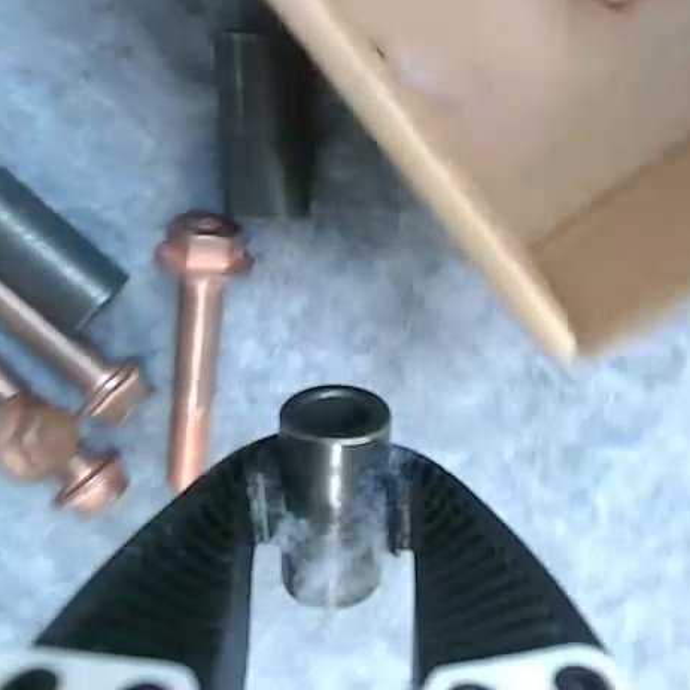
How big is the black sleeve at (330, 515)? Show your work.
Real span ≈ 3.8 cm
Endpoints: (330, 385), (330, 607)
Apparent span = 607 − 385 = 222 px
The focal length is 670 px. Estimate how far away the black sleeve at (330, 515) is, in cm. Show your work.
Depth = focal length × real span ÷ apparent span = 670 × 3.8 ÷ 222 = 11.5 cm
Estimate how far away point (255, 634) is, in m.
0.198
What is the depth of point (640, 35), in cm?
12.6
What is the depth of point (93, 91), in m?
0.136
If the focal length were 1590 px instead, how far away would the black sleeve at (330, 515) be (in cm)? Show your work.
Depth = focal length × real span ÷ apparent span = 1590 × 3.8 ÷ 222 = 27.2 cm
